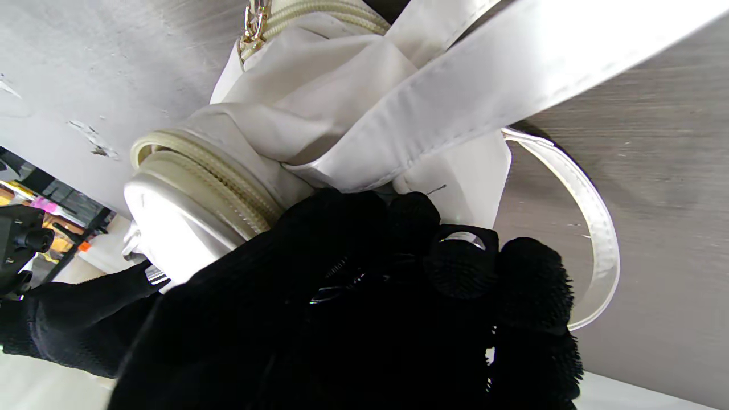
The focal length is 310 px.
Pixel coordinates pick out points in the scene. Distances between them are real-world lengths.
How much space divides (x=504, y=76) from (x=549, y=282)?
6.1cm

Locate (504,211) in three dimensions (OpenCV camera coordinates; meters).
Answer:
(0.088, -0.004, 0.185)

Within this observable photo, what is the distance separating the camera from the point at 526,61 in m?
0.08

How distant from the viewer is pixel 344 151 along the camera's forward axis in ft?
0.35

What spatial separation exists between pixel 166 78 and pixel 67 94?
0.565 ft

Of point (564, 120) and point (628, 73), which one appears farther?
point (564, 120)

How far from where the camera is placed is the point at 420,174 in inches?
4.42

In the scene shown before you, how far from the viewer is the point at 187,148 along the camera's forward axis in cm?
11.1

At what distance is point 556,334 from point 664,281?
0.15m

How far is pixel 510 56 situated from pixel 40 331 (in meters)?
0.30

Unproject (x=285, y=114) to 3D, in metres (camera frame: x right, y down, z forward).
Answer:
(-0.025, -0.037, 0.112)

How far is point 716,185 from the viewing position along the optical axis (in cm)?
11.7

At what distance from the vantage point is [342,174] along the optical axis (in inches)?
4.53

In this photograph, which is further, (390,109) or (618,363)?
(618,363)

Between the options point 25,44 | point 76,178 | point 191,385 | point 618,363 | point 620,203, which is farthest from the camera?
point 76,178

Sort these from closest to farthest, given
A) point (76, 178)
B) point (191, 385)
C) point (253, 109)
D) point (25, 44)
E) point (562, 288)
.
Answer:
point (191, 385), point (562, 288), point (253, 109), point (25, 44), point (76, 178)

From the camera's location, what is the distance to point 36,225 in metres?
0.22

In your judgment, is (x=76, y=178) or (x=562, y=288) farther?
(x=76, y=178)

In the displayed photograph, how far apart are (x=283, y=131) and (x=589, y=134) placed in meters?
0.12

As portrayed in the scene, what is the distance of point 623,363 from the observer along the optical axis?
32.5 cm

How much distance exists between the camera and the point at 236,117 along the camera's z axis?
0.12 m

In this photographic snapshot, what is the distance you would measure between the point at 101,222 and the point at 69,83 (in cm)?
84.5

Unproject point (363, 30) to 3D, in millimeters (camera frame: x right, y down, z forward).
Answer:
(3, -69, 114)
